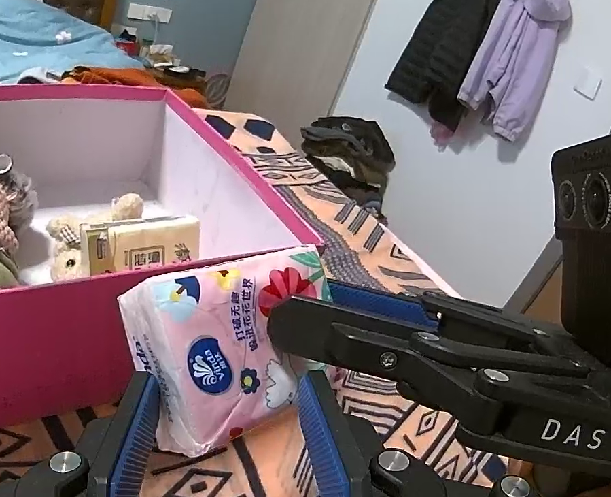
[request] I want to know how far the yellow tissue pack is from the camera. Use centimeters. Round it. Digits only.
[reply] 23
[request] Depth estimate for the pink flowered tissue pack at pixel (x=223, y=340), please. Use centimeters. Round it. Digits only.
[reply] 11
